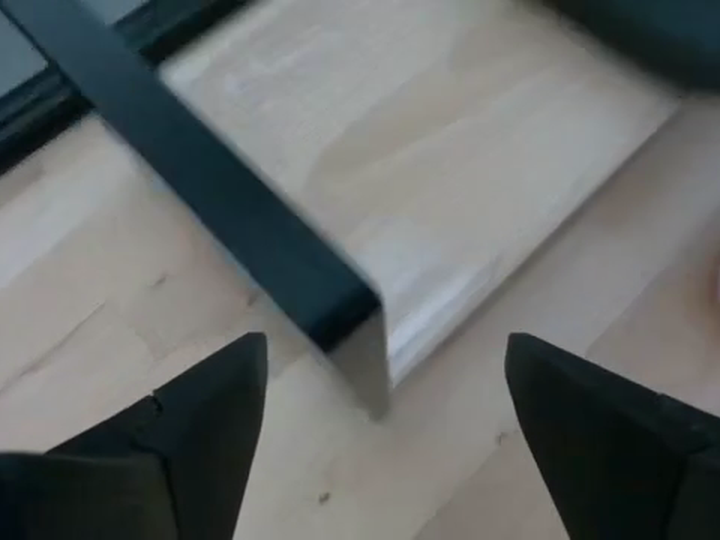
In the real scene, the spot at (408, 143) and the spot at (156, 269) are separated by 15 centimeters, point to point.
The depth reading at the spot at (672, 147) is 27 centimeters.
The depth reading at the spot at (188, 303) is 25 centimeters.
